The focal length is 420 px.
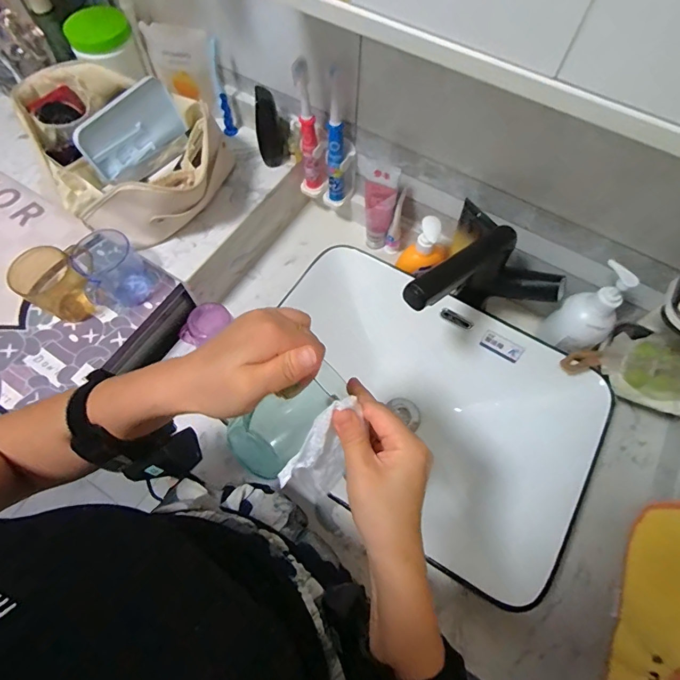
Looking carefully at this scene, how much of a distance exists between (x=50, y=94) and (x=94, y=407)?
1.790ft

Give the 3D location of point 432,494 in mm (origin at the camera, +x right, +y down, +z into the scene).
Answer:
(127, 211, 567)

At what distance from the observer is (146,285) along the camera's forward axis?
59.0 cm

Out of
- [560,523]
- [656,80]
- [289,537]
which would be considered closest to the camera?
[656,80]

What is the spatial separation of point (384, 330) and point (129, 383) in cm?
41.2

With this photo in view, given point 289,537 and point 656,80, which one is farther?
point 289,537

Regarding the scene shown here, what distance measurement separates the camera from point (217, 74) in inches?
24.03

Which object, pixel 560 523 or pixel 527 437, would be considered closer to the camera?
pixel 560 523

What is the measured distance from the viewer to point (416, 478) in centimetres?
28.1

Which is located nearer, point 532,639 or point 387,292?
point 532,639

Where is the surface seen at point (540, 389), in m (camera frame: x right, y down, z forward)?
(0.273, 0.067, 0.568)

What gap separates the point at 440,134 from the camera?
69.4cm

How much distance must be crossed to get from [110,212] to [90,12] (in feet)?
1.069

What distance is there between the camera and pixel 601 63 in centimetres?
27.6

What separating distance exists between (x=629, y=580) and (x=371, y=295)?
1.446 feet

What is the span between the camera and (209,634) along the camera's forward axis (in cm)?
35.4

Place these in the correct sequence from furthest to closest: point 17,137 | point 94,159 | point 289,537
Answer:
1. point 17,137
2. point 94,159
3. point 289,537

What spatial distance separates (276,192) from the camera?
0.644 meters

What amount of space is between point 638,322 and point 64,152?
2.691 feet

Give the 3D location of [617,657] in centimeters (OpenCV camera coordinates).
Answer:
(25.0, 28.5, 37.5)

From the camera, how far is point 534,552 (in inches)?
18.56

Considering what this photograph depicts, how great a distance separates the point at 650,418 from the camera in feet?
1.883

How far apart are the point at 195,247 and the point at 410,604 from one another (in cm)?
50.3
